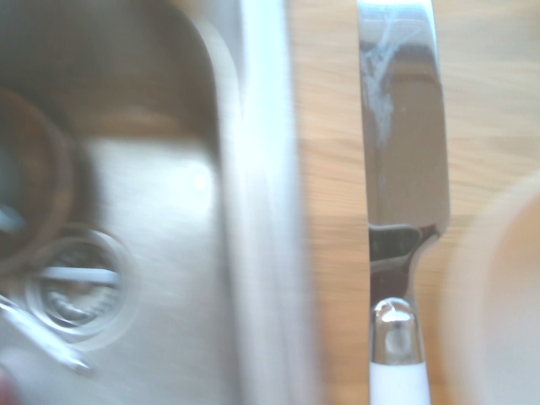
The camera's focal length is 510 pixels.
[request] Which sits closer to the camera, the spot at pixel (37,252) or the spot at pixel (318,320), in this frame?
[reply] spot at pixel (318,320)
[request] Which sits closer to the camera, the spot at pixel (285,253) or the spot at pixel (2,106), in this frame?
[reply] spot at pixel (285,253)
[request] In three-dimensional space, how far apart are the spot at pixel (285,253) and the spot at pixel (318,320), in inches? Just the number.
[reply] 1.8
[request] Estimate depth: the spot at pixel (114,392). Answer in inches. Just the number.
[reply] 18.6
[request] Depth reading at the spot at pixel (137,241), in inches? Just the number.
[reply] 19.6
